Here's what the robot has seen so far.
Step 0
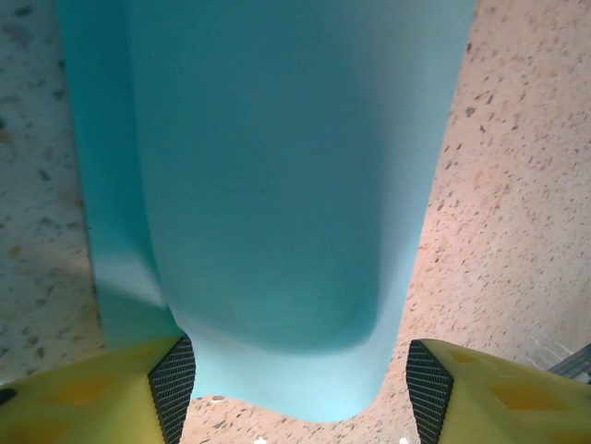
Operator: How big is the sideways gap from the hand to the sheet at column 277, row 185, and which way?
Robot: Left 0.006 m.
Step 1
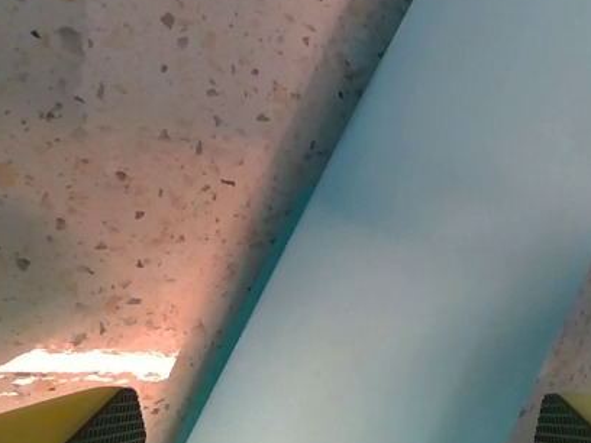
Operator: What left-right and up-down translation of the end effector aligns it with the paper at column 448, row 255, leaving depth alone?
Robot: Right 0.026 m, then up 0.000 m.
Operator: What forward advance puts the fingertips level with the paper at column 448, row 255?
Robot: 0.051 m.
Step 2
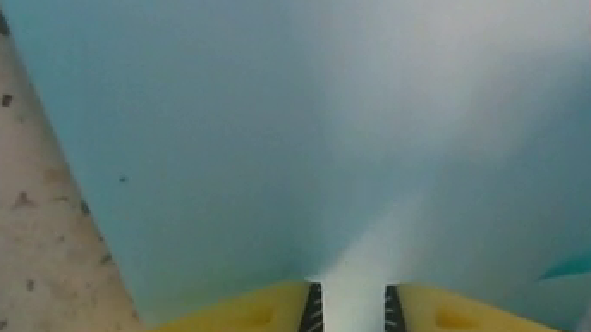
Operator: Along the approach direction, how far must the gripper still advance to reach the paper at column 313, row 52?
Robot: 0.019 m.
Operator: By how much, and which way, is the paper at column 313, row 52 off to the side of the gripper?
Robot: Left 0.006 m.
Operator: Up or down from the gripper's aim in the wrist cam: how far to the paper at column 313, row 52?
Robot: Up 0.031 m.
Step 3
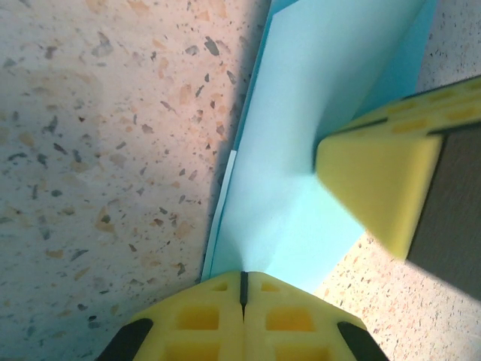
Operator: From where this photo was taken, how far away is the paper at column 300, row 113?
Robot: 0.093 m.
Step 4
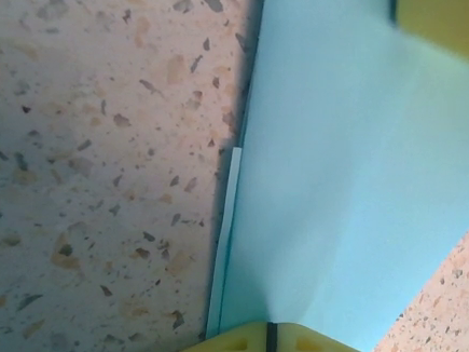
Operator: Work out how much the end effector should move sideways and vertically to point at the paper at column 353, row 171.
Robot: Right 0.019 m, then up 0.031 m.
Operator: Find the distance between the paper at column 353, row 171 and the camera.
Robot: 0.101 m.
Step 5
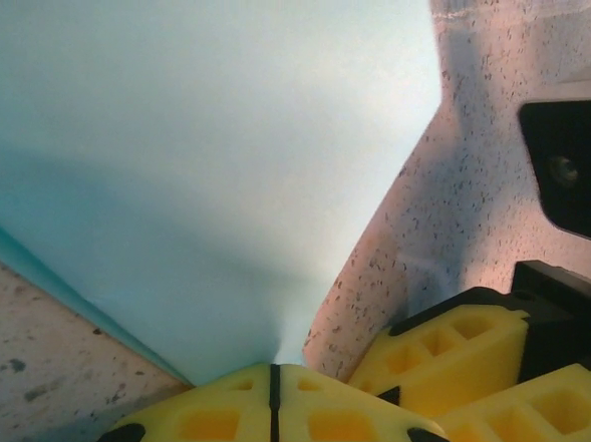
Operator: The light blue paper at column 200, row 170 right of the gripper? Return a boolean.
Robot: False
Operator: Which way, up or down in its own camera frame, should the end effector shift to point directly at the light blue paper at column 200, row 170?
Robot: Up.
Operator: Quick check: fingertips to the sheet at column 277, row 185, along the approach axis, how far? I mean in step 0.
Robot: 0.018 m.
